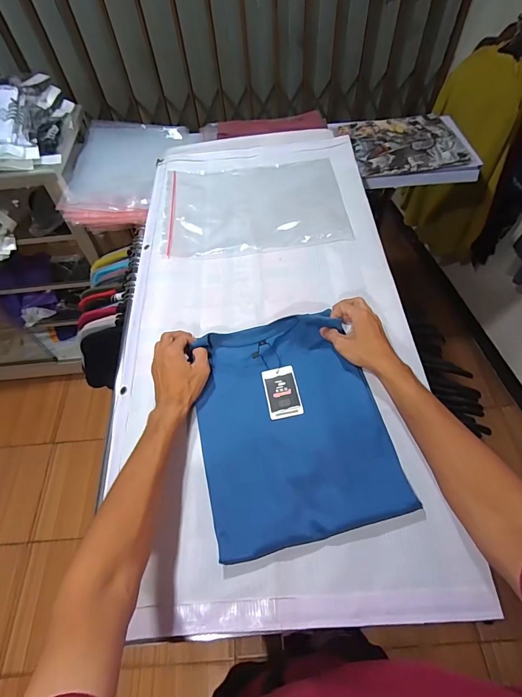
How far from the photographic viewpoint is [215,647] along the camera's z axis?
3.929 feet

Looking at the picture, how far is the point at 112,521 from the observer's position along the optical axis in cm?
38.3

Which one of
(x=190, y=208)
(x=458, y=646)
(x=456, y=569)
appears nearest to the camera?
(x=456, y=569)

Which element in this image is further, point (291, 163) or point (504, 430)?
point (504, 430)

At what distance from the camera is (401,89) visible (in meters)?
1.932

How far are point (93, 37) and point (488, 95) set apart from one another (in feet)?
5.459

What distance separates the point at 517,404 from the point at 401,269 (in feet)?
2.948

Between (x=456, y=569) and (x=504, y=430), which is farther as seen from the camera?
(x=504, y=430)

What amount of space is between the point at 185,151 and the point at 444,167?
0.712 m

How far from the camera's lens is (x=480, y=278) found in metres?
1.719

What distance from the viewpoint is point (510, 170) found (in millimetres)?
1275

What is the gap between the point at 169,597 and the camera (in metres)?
0.439

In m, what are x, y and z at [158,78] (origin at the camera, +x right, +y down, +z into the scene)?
(-0.501, -1.320, 1.808)

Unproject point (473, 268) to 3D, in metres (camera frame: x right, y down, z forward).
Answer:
(0.999, -0.378, 1.744)

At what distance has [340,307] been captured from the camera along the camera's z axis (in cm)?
59.8

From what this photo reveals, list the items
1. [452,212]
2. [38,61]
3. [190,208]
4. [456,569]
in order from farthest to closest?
[38,61] → [452,212] → [190,208] → [456,569]

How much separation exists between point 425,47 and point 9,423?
8.635 ft

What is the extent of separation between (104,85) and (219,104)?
56.2 centimetres

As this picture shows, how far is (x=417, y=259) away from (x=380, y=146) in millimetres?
1067

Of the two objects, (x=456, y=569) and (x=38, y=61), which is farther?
(x=38, y=61)

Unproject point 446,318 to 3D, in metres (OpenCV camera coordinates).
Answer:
(0.936, -0.151, 1.870)

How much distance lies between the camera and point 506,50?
3.843ft

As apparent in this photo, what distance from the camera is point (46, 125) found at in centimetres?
100.0
